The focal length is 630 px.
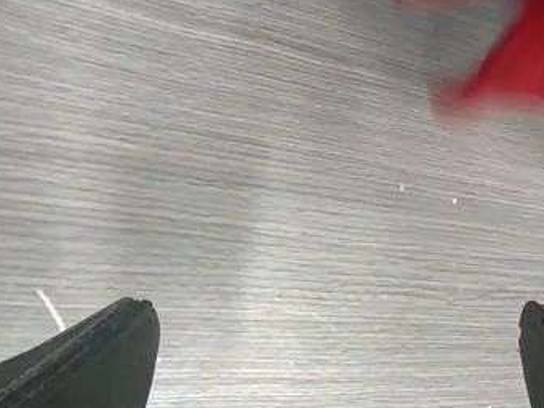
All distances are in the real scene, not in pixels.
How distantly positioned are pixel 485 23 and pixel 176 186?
18.4 centimetres

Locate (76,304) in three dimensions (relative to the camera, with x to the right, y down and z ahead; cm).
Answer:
(-7.7, 4.0, 25.8)

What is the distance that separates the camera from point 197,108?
0.890 ft

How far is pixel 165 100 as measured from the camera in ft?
0.87

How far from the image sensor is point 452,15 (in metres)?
0.32

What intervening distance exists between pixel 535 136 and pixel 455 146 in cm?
5.8

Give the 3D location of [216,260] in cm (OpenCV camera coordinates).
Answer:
(-2.3, 2.5, 27.9)

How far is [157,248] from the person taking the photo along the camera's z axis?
0.27 metres

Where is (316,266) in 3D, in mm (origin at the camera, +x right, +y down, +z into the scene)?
(21, 30, 297)

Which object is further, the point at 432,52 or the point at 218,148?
the point at 432,52

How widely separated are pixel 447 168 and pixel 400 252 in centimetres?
5.1

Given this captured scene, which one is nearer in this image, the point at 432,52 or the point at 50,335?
the point at 50,335

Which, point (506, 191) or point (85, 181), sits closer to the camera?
point (85, 181)

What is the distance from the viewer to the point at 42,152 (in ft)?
0.82

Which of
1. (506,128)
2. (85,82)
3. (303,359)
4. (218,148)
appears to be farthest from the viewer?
(506,128)

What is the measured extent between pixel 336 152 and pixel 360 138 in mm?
15

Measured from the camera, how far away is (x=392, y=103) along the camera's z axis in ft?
1.01

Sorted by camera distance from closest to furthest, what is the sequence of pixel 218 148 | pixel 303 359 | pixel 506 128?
1. pixel 218 148
2. pixel 303 359
3. pixel 506 128

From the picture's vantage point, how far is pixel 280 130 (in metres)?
0.29

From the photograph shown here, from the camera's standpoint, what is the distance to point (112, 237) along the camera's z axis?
0.859 feet

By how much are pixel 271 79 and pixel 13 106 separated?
103 mm

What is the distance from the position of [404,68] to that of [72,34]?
151 millimetres

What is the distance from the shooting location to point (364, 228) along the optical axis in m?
0.30
